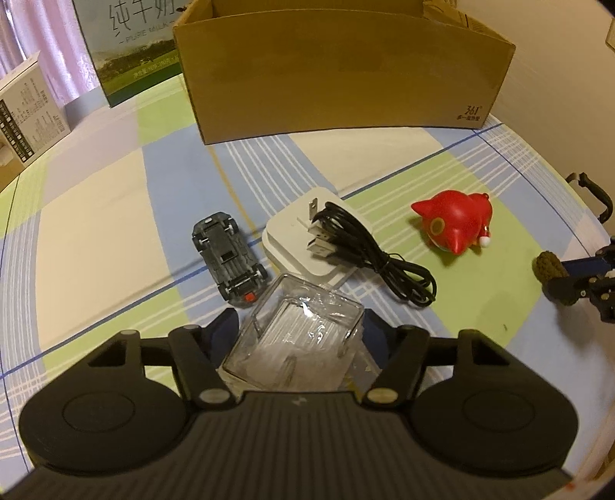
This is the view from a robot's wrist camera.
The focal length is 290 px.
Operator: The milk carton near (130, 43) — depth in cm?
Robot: About 26.1 centimetres
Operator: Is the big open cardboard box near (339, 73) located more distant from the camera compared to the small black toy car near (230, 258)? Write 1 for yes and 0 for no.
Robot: 1
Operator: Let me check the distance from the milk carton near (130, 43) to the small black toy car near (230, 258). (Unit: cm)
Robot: About 34.2 centimetres
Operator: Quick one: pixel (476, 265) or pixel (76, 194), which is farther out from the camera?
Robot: Pixel (76, 194)
